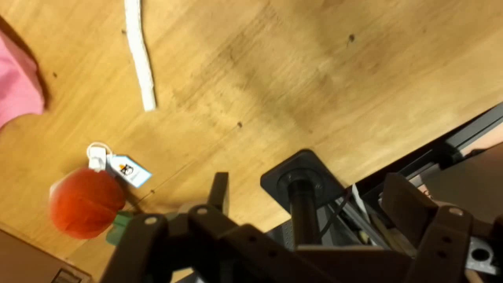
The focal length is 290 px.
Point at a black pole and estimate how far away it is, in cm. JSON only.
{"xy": [301, 190], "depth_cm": 32.7}
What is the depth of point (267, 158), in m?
0.340
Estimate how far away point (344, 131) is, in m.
0.315
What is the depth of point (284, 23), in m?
0.260
